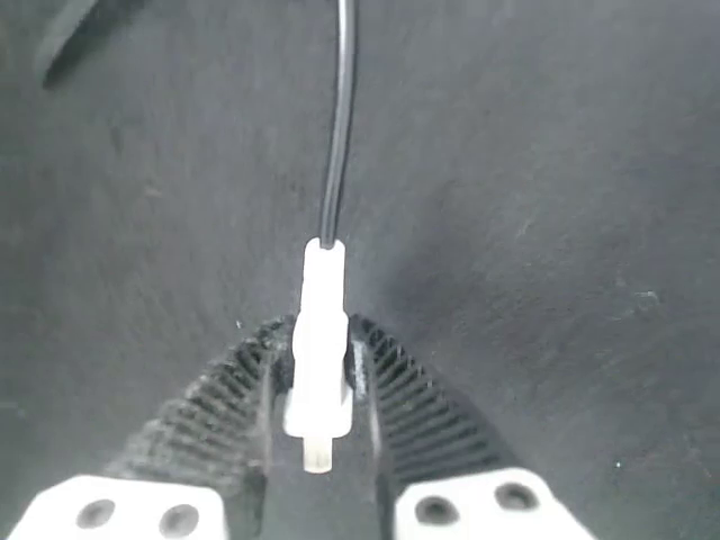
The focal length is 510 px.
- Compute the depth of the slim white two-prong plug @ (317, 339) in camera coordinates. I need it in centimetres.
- The camera's distance to the slim white two-prong plug @ (317, 339) comes out to 11cm.
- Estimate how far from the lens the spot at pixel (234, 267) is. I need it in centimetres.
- Seen from the camera, the spot at pixel (234, 267) lies at a depth of 16cm.
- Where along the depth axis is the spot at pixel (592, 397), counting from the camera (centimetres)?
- The distance from the camera to the spot at pixel (592, 397) is 17cm.
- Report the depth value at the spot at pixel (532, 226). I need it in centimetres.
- The z-distance from the camera to the spot at pixel (532, 226) is 16cm.
